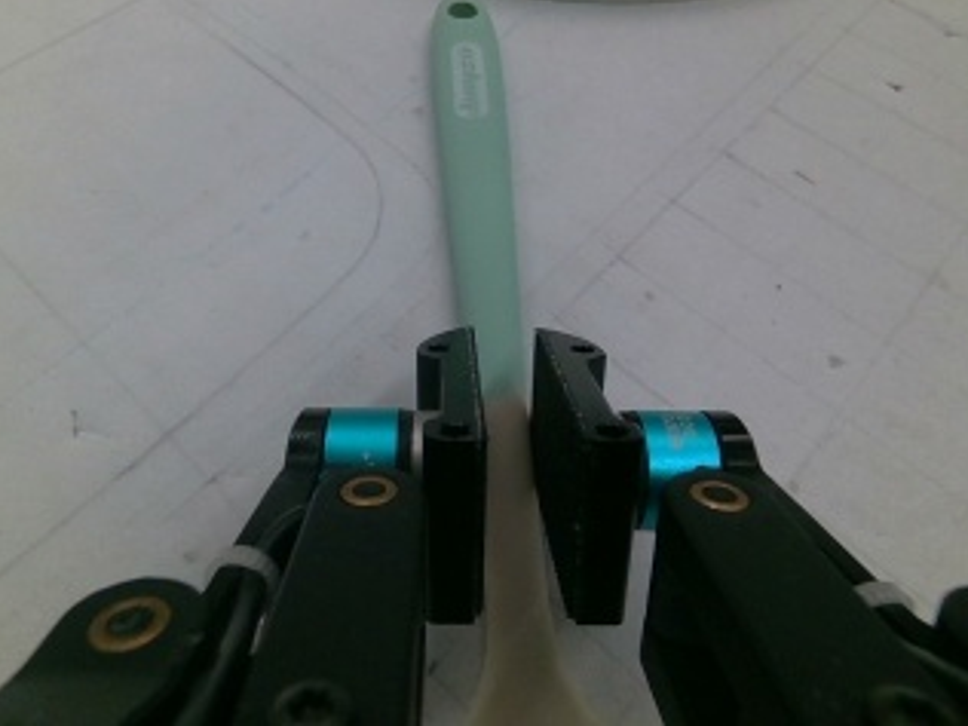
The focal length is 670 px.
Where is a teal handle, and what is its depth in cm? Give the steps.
Location: (470, 114)
Edges: (445, 199), (509, 193)
Size in the image = sqrt((509 - 445)**2 + (199 - 193)**2) = 64 px
True size ~ 1.3 cm
Depth = focal length * true size / size in the image = 670 * 1.3 / 64 = 13.6 cm
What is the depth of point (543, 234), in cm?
13.2
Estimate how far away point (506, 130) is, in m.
0.145
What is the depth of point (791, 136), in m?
0.148
